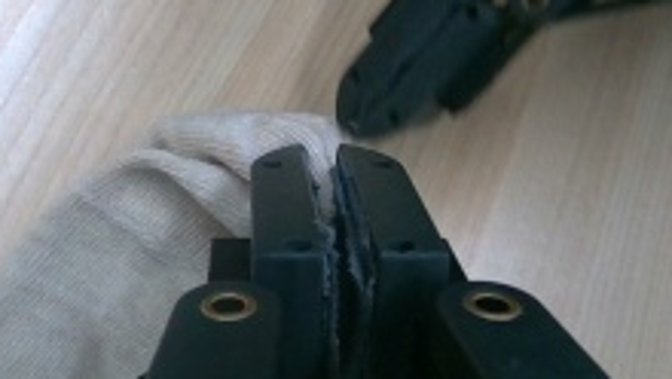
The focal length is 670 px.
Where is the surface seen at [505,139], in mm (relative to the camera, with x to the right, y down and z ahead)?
(46, -14, 188)

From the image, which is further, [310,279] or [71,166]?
[71,166]

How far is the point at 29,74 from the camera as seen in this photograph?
157mm

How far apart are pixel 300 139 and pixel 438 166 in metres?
0.049

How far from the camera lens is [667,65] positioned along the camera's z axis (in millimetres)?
213

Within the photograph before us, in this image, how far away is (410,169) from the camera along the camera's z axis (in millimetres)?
177

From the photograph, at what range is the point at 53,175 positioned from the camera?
0.150 metres

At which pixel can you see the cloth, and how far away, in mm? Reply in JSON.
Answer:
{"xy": [132, 246], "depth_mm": 147}

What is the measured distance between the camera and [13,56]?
157 millimetres

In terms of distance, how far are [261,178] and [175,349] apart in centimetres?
4.7

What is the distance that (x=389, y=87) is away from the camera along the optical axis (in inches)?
5.74

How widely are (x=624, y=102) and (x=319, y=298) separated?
0.495 feet

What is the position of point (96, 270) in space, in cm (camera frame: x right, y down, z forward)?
(-5.3, 1.8, 14.1)

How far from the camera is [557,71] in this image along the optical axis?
0.201 metres

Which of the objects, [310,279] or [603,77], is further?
[603,77]

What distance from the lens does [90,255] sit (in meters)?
0.142

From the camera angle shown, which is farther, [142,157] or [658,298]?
[658,298]

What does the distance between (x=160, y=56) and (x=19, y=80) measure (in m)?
0.035
